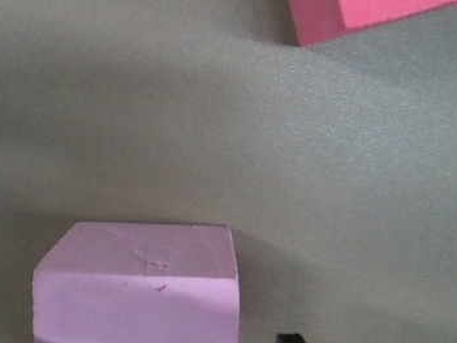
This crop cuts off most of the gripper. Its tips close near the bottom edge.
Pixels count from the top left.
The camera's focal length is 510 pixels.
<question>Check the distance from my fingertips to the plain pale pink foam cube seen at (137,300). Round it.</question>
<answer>2 centimetres</answer>
